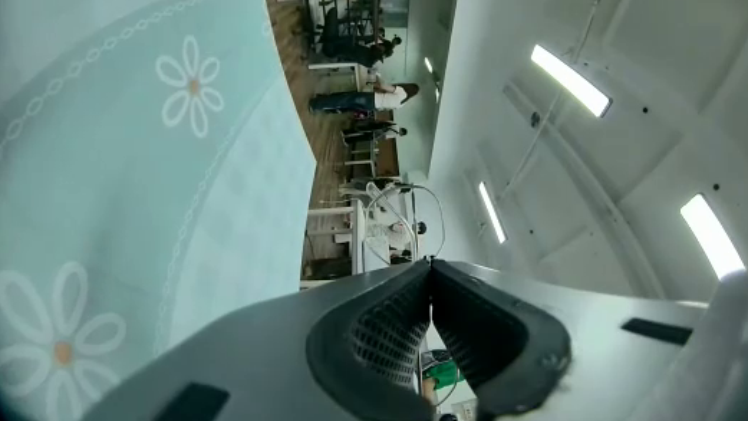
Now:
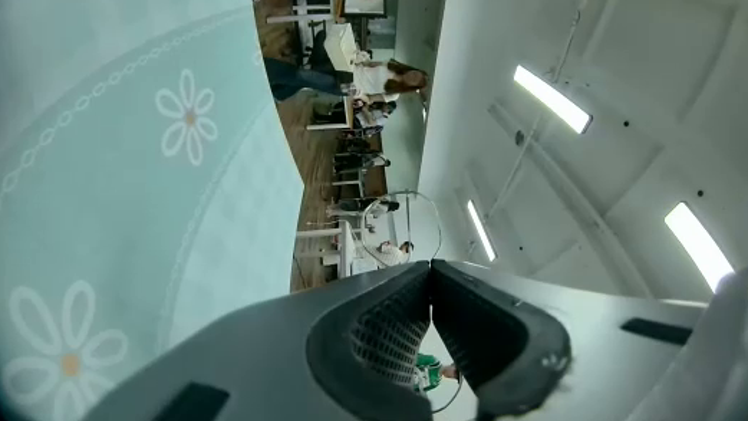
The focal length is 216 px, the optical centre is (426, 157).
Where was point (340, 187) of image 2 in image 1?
[353, 166]
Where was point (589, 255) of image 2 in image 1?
[600, 242]
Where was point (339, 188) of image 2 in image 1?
[351, 168]
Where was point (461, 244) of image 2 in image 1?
[472, 226]
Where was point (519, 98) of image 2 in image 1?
[535, 78]
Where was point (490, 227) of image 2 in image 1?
[501, 210]
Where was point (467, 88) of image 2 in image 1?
[482, 68]
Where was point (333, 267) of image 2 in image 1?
[345, 245]
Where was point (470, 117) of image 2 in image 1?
[484, 97]
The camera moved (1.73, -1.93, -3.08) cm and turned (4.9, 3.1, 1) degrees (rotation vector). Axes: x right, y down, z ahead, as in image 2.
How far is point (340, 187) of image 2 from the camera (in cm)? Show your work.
Same point in image 1: (353, 166)
Lens distortion: small
Corrected for the turn = (353, 166) rotated by (-4.9, -3.1, -1) degrees = (339, 186)
Disparity in x = 339 - 340 = -1 px, too small to triangulate
Depth ≈ 503.4 cm
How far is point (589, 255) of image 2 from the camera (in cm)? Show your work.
Same point in image 1: (600, 242)
Lens distortion: too large to triangulate
Depth ≈ 242.2 cm
